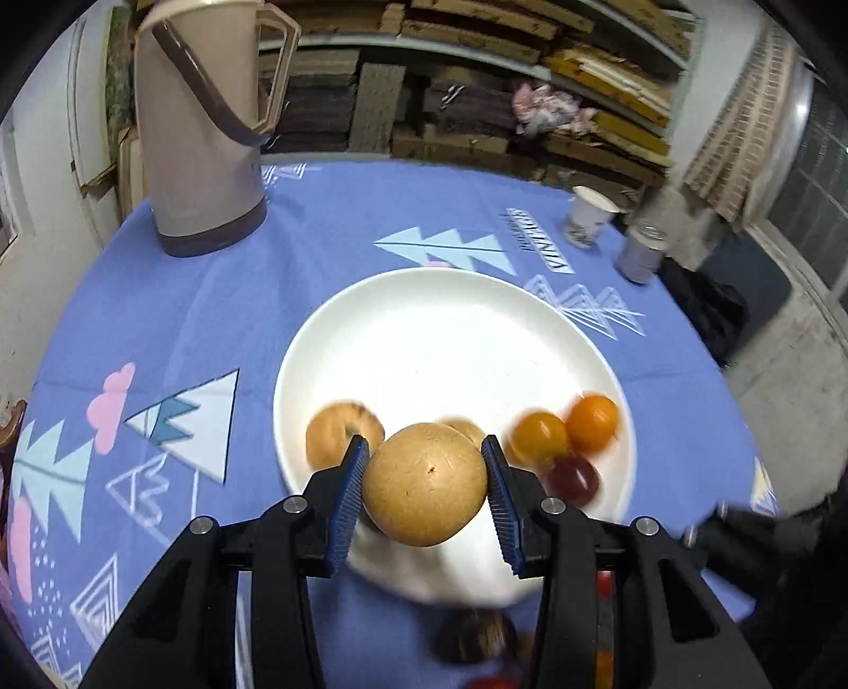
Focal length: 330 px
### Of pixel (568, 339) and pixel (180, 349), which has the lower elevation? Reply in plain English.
Pixel (180, 349) is lower.

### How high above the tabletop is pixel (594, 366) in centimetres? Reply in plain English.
It's 2.8 cm up.

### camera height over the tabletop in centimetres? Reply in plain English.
It's 20.7 cm up.

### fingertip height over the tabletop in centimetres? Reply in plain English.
I'd estimate 8.3 cm.

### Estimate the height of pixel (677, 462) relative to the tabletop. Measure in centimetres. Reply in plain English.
It's 0.0 cm up.

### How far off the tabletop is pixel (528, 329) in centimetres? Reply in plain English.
It's 1.5 cm up.

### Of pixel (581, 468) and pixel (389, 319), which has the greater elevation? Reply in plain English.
It's pixel (581, 468).

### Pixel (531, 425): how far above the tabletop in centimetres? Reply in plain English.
Its height is 4.0 cm.

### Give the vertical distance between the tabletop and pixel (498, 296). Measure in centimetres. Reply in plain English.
Its height is 2.7 cm.

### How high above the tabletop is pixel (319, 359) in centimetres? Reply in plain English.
It's 2.2 cm up.

